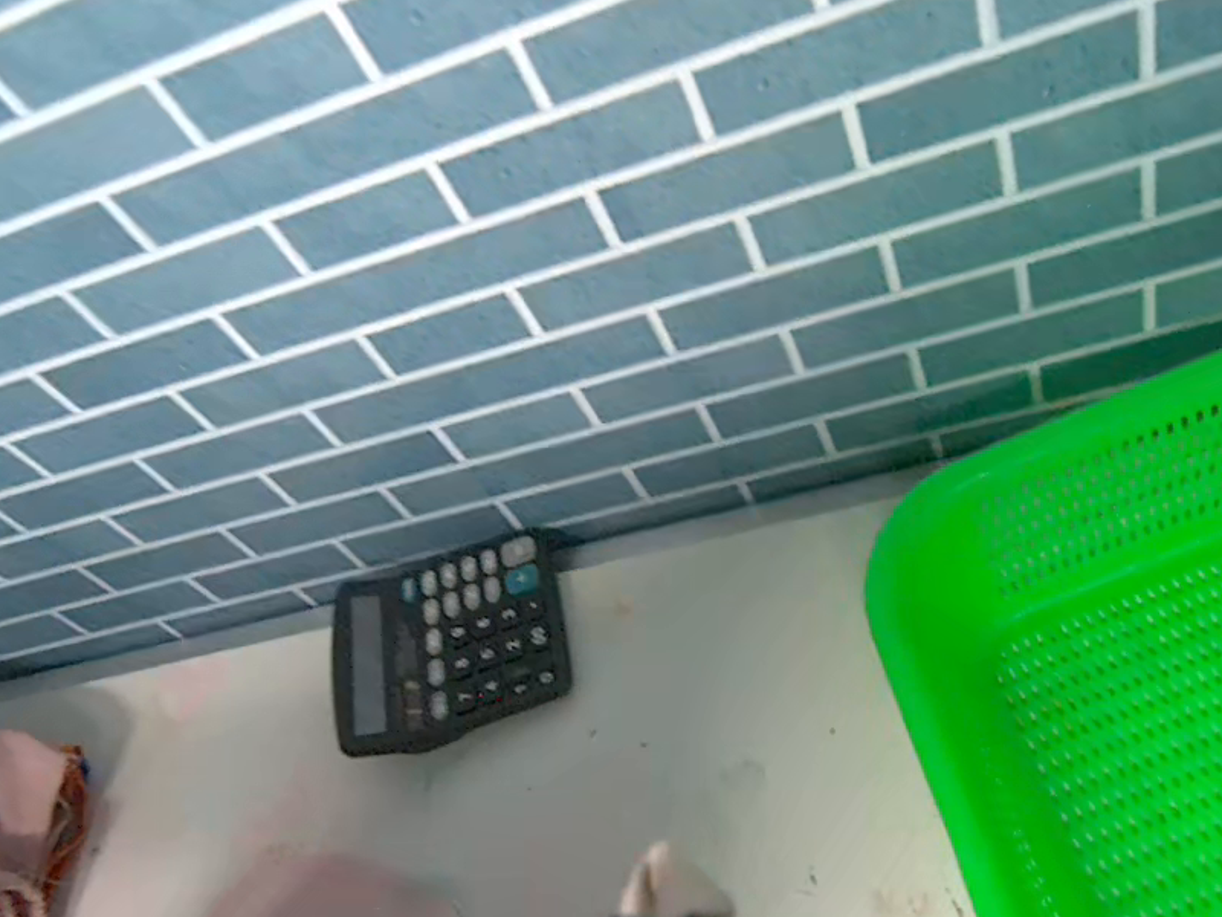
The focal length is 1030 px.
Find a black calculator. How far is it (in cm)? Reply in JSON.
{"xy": [454, 639], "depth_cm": 65.2}
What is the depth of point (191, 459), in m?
0.641
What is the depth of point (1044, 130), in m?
0.473
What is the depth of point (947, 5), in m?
0.422
